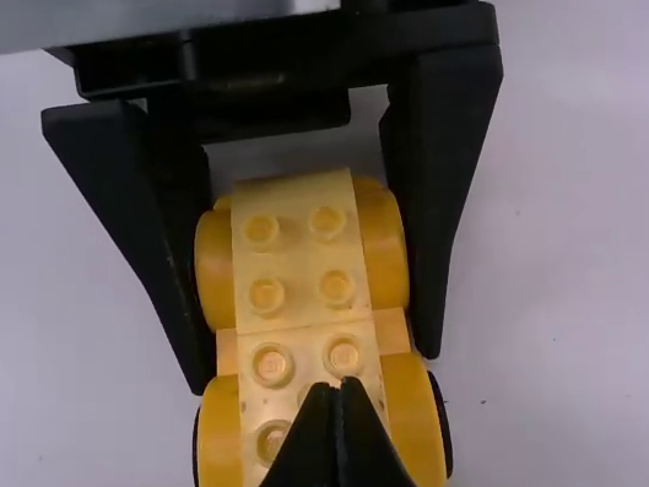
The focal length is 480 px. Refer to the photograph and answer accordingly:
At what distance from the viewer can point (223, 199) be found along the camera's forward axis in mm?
132

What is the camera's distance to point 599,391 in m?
0.136

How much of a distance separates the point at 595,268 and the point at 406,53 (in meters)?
0.097

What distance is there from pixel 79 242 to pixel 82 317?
1.05 inches

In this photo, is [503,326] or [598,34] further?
[598,34]

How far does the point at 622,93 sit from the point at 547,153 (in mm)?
40

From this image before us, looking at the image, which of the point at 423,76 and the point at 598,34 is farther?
the point at 598,34

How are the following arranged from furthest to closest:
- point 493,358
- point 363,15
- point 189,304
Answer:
point 493,358 > point 189,304 > point 363,15

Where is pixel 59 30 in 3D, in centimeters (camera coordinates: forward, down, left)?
(6.3, -2.8, 3.5)

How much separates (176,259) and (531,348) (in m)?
0.104

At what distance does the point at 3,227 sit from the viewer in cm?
16.9

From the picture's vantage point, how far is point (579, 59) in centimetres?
17.8

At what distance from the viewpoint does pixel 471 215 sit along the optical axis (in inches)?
6.21

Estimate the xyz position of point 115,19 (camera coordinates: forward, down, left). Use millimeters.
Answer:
(62, -29, 27)

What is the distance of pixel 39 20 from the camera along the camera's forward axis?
63 mm

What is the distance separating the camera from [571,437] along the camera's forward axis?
13.2 cm

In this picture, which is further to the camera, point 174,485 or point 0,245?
point 0,245

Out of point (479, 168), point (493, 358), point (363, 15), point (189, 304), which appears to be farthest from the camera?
point (479, 168)

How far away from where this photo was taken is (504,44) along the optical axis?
182mm

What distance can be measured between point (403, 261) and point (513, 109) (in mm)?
89

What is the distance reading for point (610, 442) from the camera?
0.131 metres

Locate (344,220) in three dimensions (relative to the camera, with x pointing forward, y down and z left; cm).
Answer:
(11.6, -0.6, -0.5)
